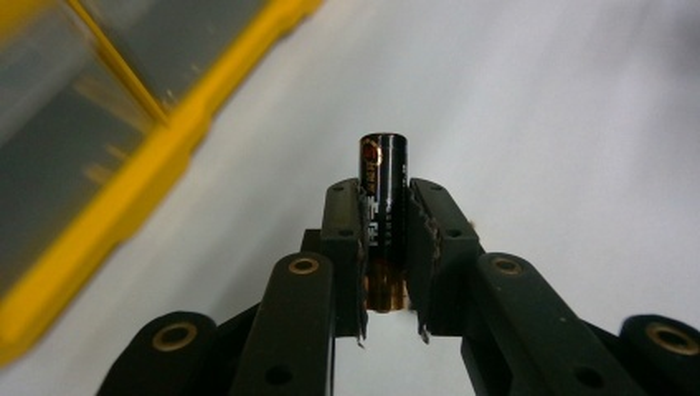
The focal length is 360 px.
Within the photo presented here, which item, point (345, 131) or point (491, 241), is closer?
point (491, 241)

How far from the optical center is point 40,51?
4.65 inches

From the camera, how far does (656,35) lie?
26.8 centimetres

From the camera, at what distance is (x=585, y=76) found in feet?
0.824

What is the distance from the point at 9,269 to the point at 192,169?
9.3 centimetres

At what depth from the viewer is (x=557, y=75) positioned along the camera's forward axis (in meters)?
0.251

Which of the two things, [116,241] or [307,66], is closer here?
[116,241]

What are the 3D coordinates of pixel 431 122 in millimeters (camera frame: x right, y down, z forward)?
(53, -49, 231)

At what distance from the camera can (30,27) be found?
115 mm

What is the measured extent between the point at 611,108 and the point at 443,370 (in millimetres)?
208

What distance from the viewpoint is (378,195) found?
0.299 feet

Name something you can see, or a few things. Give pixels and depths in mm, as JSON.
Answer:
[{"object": "battery", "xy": [383, 175], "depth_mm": 92}]

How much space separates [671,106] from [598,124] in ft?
0.189

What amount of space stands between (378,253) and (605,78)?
258 millimetres

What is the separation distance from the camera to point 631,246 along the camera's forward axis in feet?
0.680

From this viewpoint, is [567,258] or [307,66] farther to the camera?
[307,66]

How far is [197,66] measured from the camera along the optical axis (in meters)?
0.198

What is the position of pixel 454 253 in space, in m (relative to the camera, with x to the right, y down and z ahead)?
(0.020, 0.011, 0.069)
